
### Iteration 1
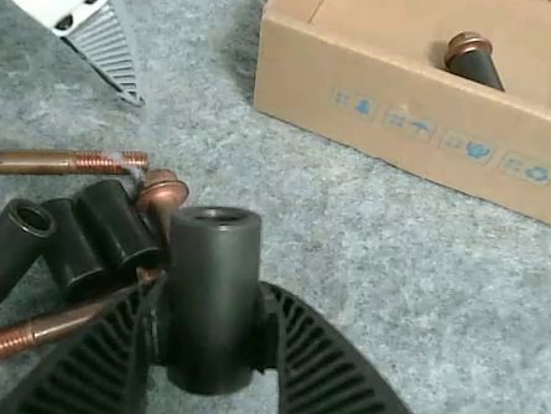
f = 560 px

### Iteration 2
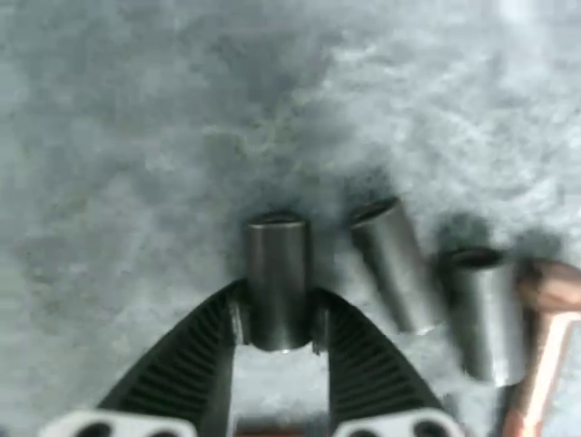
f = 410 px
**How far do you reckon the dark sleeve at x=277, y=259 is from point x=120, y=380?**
Around 46 mm.

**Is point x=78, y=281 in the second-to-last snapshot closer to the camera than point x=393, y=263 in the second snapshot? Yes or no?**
No.

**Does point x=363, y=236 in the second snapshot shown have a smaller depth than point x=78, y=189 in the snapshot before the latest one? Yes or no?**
Yes.

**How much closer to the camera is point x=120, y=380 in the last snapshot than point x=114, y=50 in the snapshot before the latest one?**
91 mm.

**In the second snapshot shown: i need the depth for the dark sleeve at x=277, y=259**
Around 111 mm.

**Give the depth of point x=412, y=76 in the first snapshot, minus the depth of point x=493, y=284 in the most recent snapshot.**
72 mm.

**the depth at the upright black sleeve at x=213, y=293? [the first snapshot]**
Around 114 mm.

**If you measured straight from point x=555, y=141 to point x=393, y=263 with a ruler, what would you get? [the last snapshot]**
Around 61 mm.

